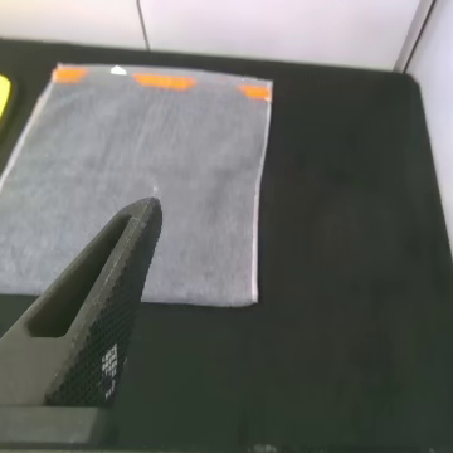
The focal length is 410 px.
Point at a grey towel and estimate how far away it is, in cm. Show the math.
Position in the image: (121, 183)
Endpoints: (1, 174), (260, 193)
Apparent span = √((260 − 1)² + (193 − 174)²) = 260 px
Actual span ≈ 32.5 cm
Depth = focal length × actual span ÷ apparent span = 410 × 32.5 ÷ 260 = 51.2 cm
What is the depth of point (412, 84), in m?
0.654
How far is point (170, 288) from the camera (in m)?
0.450
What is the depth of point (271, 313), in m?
0.450
